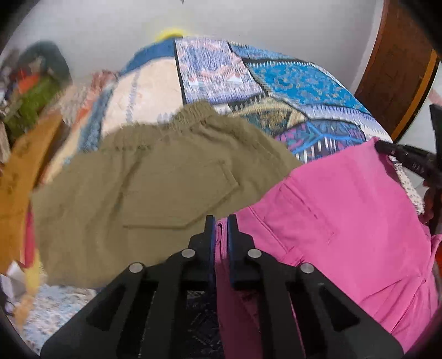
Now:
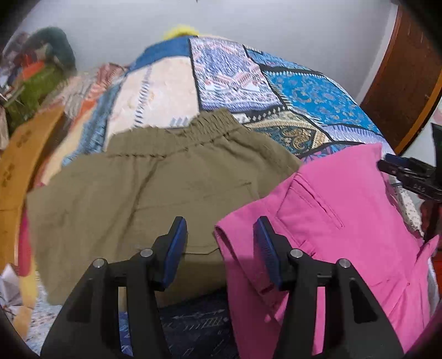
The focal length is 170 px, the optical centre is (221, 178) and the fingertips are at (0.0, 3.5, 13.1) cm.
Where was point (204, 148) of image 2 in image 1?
[183, 136]
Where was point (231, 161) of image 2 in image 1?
[207, 144]
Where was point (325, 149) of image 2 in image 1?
[300, 126]
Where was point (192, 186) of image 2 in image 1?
[172, 169]
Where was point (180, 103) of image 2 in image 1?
[166, 100]
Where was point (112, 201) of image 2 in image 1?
[103, 189]
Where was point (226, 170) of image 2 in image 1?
[202, 152]
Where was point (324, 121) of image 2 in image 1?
[303, 101]
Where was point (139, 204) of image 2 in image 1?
[126, 190]
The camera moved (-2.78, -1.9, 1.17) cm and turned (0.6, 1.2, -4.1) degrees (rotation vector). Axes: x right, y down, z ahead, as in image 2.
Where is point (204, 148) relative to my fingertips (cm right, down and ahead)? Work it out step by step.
Same point in image 1: (183, 136)
Lens distortion: small
Without the rotation = (183, 136) rotated by (-0.6, -1.2, 4.1) degrees = (182, 135)
Shift in x = 182 - 204 = -22 px
Pixels from centre = 182 - 221 = -39 px
Depth = (focal length * move right - pixels from centre * move ahead) / shift = (170 * (-2.78) - (-39) * 1.17) / (-22) = (-472.6 - (-45.63)) / (-22) = -426.97 / (-22) = 19.4 cm
Right of the camera = (x - centre x) * depth / focal length = (204 - 221) * 19.4 / 170 = -1.9 cm
Down from the camera = (y - centre y) * depth / focal length = (148 - 178) * 19.4 / 170 = -3.4 cm
Offset = (right, down, depth) - fingertips = (-1.9, -3.4, 19.4) - (0.0, 3.5, 13.1) = (-1.9, -6.9, 6.3) cm
Would closing now pinch that exact spot? no
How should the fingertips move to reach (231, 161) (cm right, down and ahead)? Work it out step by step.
Same point in image 1: (207, 144)
Lens distortion: small
Without the rotation = (207, 144) rotated by (-0.6, -1.2, 4.1) degrees = (206, 145)
Shift in x = 206 - 231 = -25 px
Pixels from centre = 206 - 221 = -15 px
Depth = (focal length * move right - pixels from centre * move ahead) / shift = (170 * (-2.78) - (-15) * 1.17) / (-25) = (-472.6 - (-17.55)) / (-25) = -455.05 / (-25) = 18.2 cm
Right of the camera = (x - centre x) * depth / focal length = (231 - 221) * 18.2 / 170 = 1.1 cm
Down from the camera = (y - centre y) * depth / focal length = (161 - 178) * 18.2 / 170 = -1.8 cm
Offset = (right, down, depth) - fingertips = (1.1, -1.8, 18.2) - (0.0, 3.5, 13.1) = (1.1, -5.3, 5.1) cm
Would closing now pinch that exact spot? no
